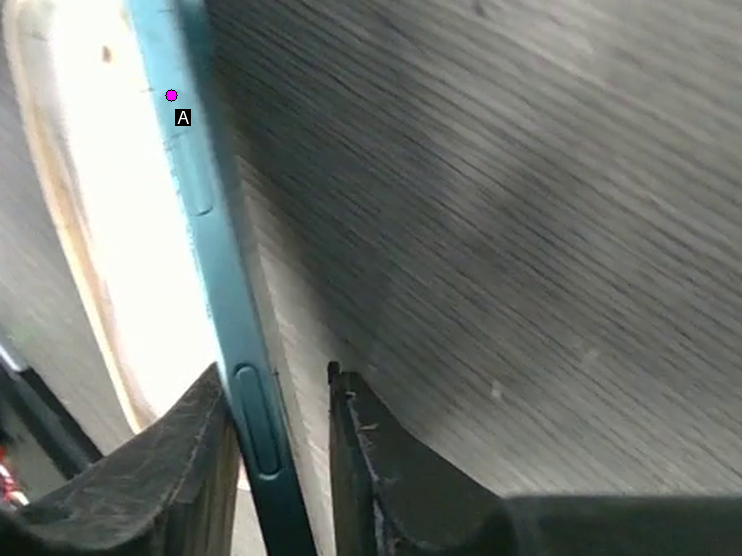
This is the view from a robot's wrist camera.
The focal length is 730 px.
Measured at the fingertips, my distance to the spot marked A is 6cm.
